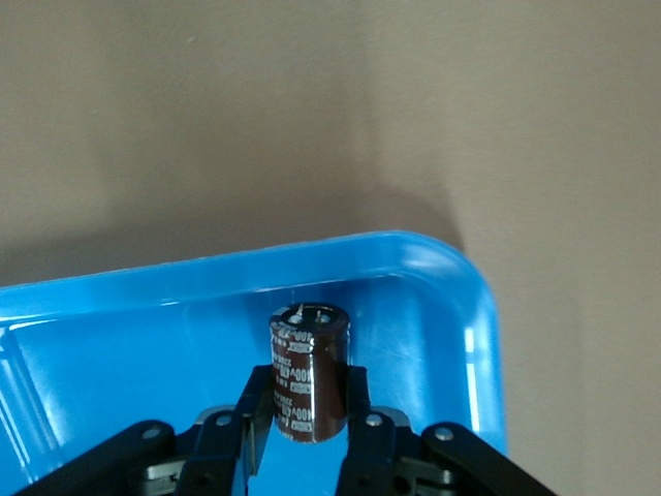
Tell me the actual length of the dark brown capacitor. (in centimeters)
5.0
Planning a pinch grasp on the dark brown capacitor: how wide is it (centimeters)?
2.5
What is the distance between the camera and the dark brown capacitor (centimeters)?
13.5
